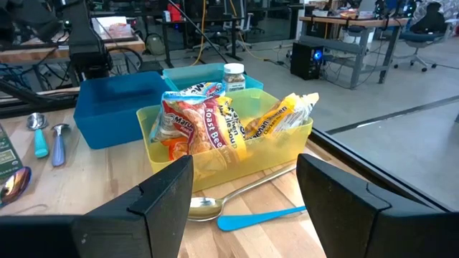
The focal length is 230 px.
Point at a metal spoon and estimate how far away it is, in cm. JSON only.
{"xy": [206, 207], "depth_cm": 28.3}
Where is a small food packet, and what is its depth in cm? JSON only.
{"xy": [287, 115], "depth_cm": 33.0}
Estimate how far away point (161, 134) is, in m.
0.370
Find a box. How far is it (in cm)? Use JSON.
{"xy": [113, 96], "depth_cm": 62.6}
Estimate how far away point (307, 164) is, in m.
0.095
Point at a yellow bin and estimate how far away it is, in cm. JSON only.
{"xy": [275, 149], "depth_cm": 35.0}
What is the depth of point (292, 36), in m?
5.654
